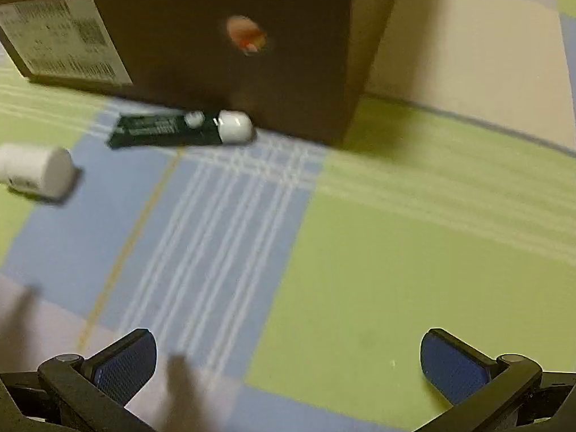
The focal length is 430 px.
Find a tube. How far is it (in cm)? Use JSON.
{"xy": [184, 127], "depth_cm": 21.0}
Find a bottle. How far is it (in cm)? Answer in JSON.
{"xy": [32, 172], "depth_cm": 18.8}
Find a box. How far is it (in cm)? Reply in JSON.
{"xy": [184, 25], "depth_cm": 16.9}
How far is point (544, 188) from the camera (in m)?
0.197
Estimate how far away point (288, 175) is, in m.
0.207
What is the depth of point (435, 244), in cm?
18.6
